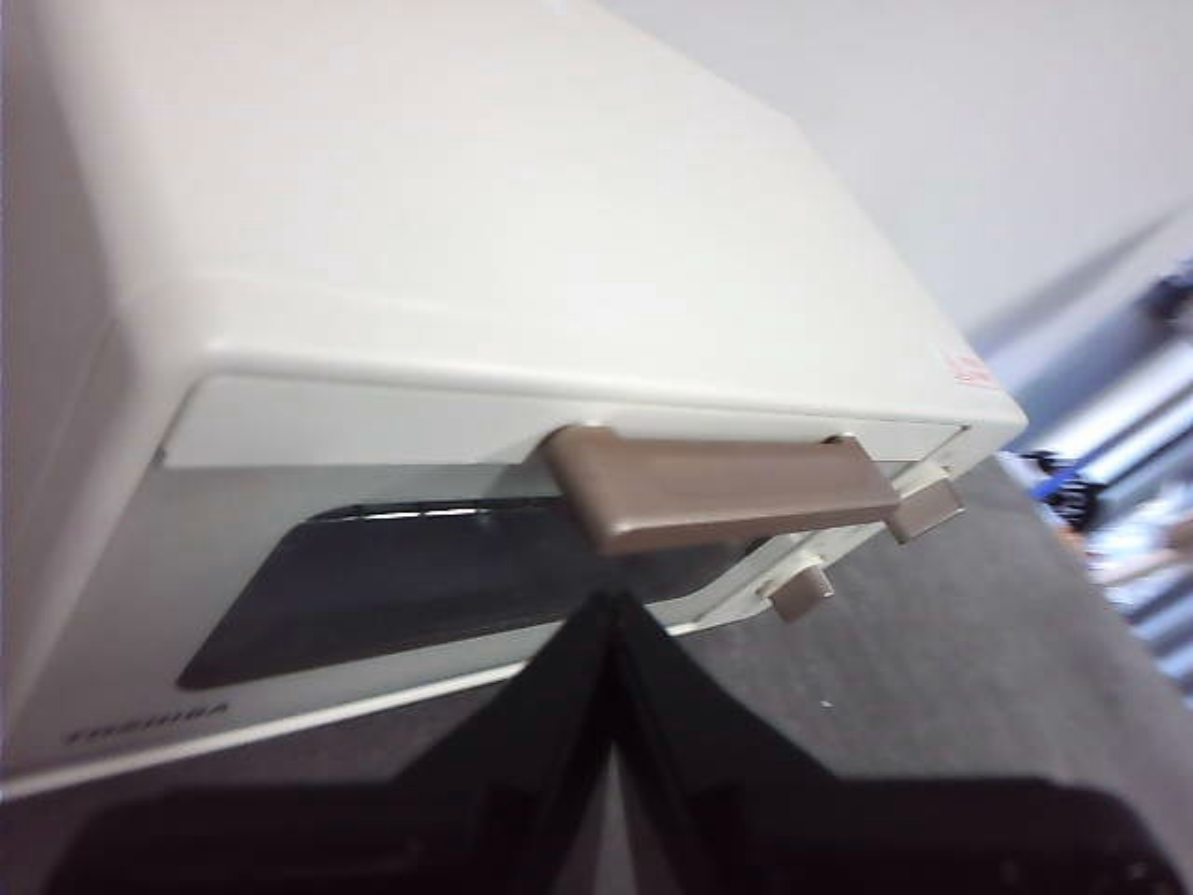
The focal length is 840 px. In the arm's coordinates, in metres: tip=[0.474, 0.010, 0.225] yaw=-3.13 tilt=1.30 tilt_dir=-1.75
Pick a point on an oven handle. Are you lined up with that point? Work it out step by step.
Oven handle: at (640, 493)
Where the gripper would land if lowered straight down: (615, 654)
Offset right in the image ≈ 0.015 m
Offset up in the image ≈ 0.055 m
Image right, in the arm's axes = (cos(yaw), sin(yaw)) = (cos(-3.13), sin(-3.13)) = (-1.000, -0.012)
Image up, in the arm's axes = (-sin(yaw), cos(yaw)) = (0.012, -1.000)
Move = offset right × image right + offset up × image up = 0.015 × (-1.000, -0.012) + 0.055 × (0.012, -1.000) = (-0.014, -0.055) m
Goal = tip + move = (0.474, 0.010) + (-0.014, -0.055) = (0.460, -0.045) m
Length of the move = √((-0.014)² + (-0.055)²) = 0.057 m
Lined up (within 0.02 m)? 0.057 ≥ 0.02, so no
